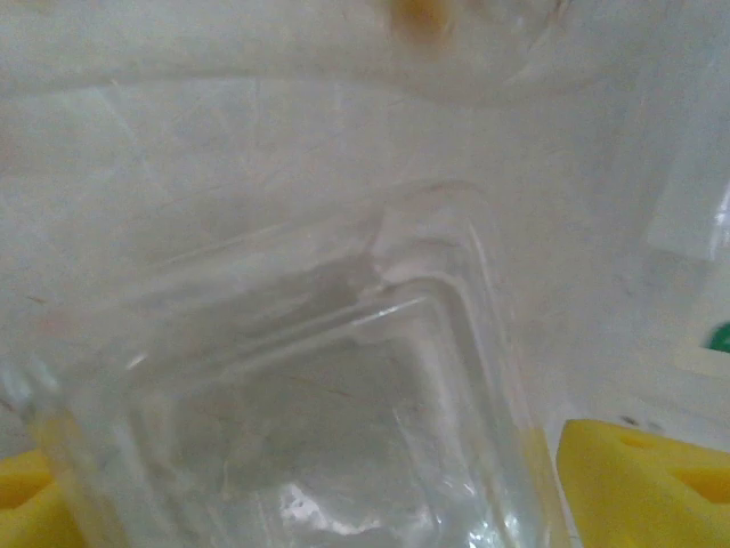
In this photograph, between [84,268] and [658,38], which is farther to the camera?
[658,38]

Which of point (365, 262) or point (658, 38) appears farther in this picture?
point (658, 38)

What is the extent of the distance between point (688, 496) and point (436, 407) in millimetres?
59

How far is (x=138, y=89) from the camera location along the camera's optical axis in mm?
90

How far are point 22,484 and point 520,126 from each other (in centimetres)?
13.0

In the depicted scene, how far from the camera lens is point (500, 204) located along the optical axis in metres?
0.12

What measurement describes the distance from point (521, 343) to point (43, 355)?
0.11 meters

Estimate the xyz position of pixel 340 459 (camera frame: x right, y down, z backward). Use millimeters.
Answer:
(-4, 44, -108)

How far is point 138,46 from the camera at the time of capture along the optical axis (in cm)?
9.0

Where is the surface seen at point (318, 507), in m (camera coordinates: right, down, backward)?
(-0.010, 0.056, -0.108)

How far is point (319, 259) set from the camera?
104 millimetres

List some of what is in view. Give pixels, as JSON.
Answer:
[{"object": "clear bottle", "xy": [342, 400]}]

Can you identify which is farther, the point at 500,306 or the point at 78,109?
the point at 500,306

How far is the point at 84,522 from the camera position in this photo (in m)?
0.07

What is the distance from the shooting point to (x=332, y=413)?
10.7 centimetres

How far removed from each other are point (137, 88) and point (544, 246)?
10.6cm

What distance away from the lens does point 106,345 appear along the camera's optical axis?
0.301ft

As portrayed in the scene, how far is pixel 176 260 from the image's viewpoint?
0.10 m
